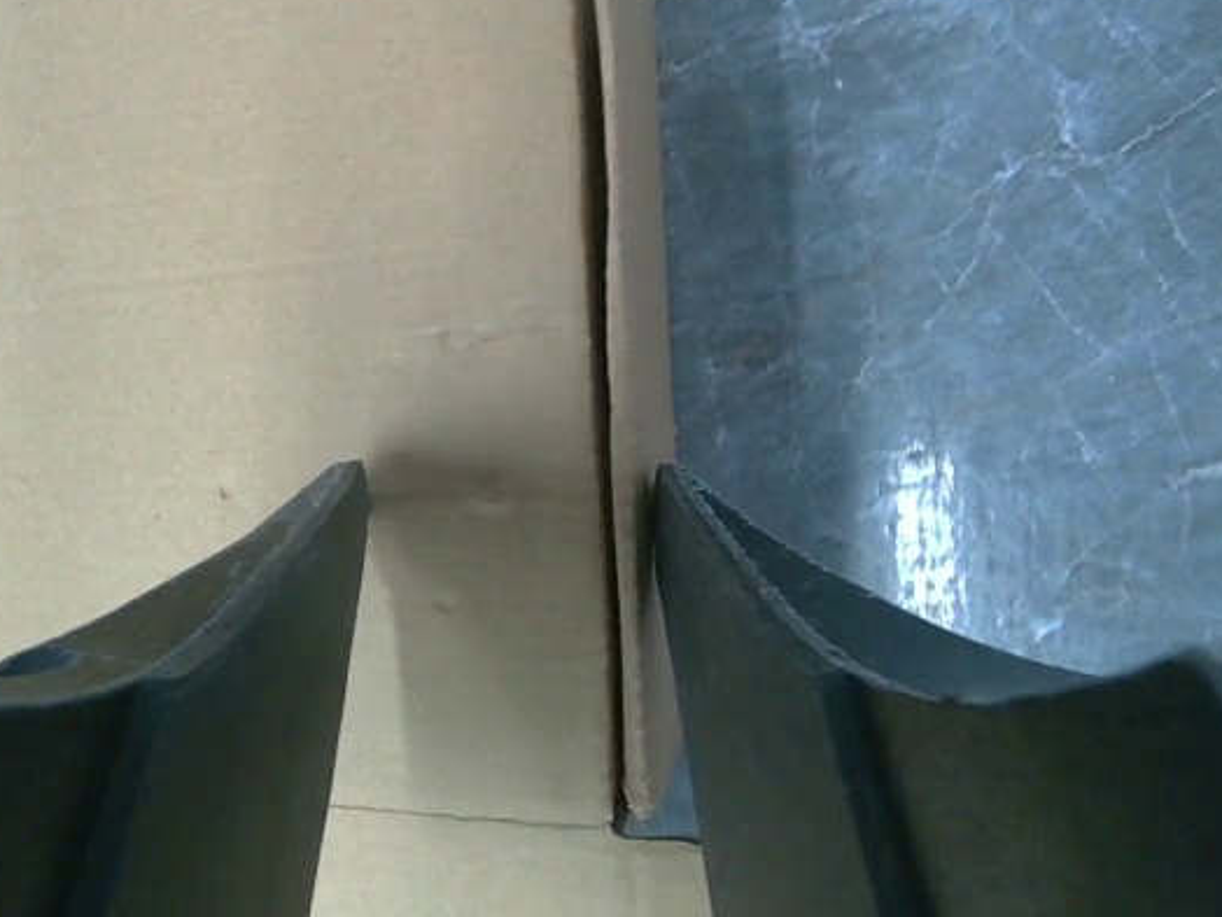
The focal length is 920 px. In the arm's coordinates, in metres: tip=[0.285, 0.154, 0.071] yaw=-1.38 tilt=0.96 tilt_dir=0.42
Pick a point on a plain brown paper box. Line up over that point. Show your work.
Plain brown paper box: at (215, 124)
Spot straight below the gripper: (508, 486)
Error right in the image ≈ -0.052 m
Error up in the image ≈ 0.064 m
Image right, in the arm's axes = (cos(yaw), sin(yaw)) = (cos(-1.38), sin(-1.38)) = (0.190, -0.982)
Image up, in the arm's axes = (-sin(yaw), cos(yaw)) = (0.982, 0.190)
Move = error right × image right + error up × image up = -0.052 × (0.190, -0.982) + 0.064 × (0.982, 0.190) = (0.053, 0.063) m
Goal = tip + move = (0.285, 0.154) + (0.053, 0.063) = (0.338, 0.217) m
Distance to move = √(0.053² + 0.063²) = 0.082 m
Already lined up (within 0.02 m)? 0.082 ≥ 0.02, so no
